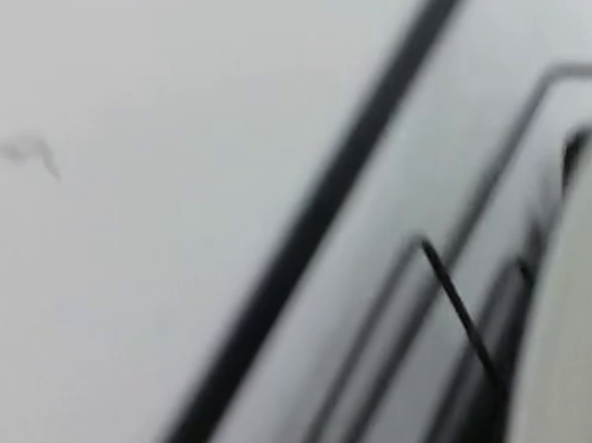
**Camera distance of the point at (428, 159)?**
34.3 centimetres

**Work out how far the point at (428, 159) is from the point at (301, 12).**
7.4 centimetres

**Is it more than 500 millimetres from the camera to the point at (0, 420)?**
no

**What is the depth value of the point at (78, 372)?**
24.1 centimetres

